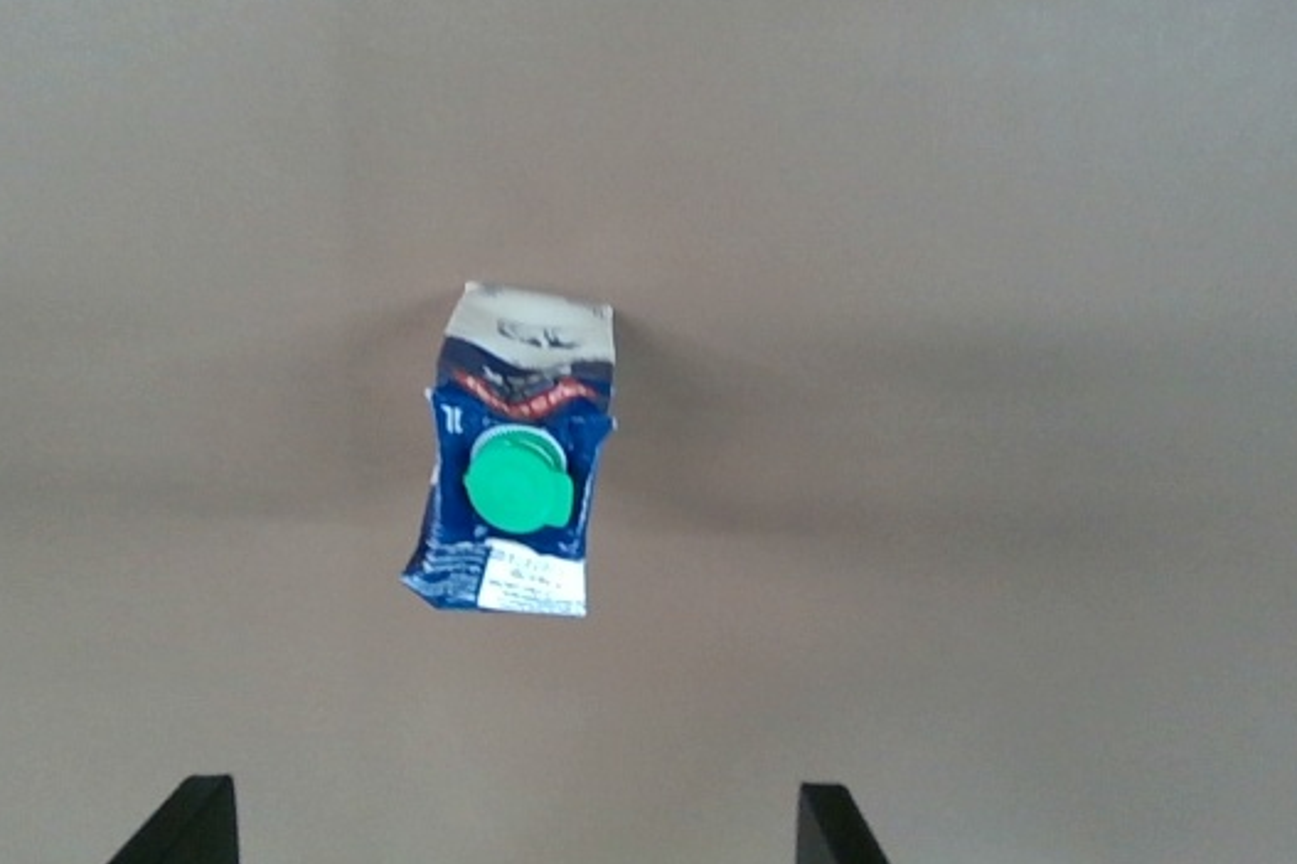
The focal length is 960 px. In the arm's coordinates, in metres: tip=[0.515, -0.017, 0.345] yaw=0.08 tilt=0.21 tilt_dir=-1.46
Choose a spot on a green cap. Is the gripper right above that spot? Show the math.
Green cap: pixel (520, 486)
Going straight down, the gripper lands at: (546, 498)
Gap right in the image ≈ -0.009 m
Gap up in the image ≈ 0.004 m
Image right, in the arm's axes = (cos(yaw), sin(yaw)) = (cos(0.08), sin(0.08)) = (0.997, 0.080)
Image up, in the arm's axes = (-sin(yaw), cos(yaw)) = (-0.080, 0.997)
Move = gap right · image right + gap up · image up = -0.009 · (0.997, 0.080) + 0.004 · (-0.080, 0.997) = (-0.009, 0.003) m
New position = tip + move = (0.515, -0.017) + (-0.009, 0.003) = (0.506, -0.014) m
Length of the move = √((-0.009)² + 0.003²) = 0.009 m
Lined up (within 0.02 m)? 0.009 < 0.02, so yes
